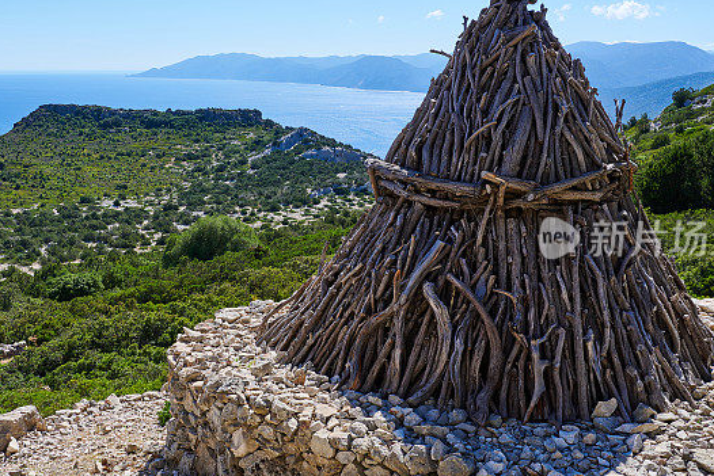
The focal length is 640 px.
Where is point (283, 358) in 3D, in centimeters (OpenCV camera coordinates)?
(-102, 165, 872)

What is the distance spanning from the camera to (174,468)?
8721 mm

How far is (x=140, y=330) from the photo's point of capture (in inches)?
698

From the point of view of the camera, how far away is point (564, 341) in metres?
7.56

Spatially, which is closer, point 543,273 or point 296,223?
point 543,273

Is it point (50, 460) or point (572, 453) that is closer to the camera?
point (572, 453)

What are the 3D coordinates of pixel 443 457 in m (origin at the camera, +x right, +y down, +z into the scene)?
(0.86, 2.23, 6.61)

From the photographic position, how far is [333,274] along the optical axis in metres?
9.09

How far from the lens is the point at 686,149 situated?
3057 centimetres

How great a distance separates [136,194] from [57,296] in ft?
121

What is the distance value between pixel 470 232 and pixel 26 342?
52.5ft

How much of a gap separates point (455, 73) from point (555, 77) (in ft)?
4.20

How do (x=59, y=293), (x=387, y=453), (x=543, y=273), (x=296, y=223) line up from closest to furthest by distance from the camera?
(x=387, y=453)
(x=543, y=273)
(x=59, y=293)
(x=296, y=223)

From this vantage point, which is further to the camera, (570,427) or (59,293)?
(59,293)

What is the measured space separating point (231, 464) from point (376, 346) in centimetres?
232

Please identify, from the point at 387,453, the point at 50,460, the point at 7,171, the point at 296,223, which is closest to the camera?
the point at 387,453

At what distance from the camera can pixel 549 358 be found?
755cm

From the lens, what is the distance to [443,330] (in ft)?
25.2

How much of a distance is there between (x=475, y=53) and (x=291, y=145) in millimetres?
70806

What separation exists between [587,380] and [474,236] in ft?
6.77

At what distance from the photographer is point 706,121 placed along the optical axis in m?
51.6

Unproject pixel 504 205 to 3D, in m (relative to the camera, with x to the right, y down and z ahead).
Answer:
(1.74, -0.39, 7.87)

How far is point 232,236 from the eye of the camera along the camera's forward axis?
36.8 meters
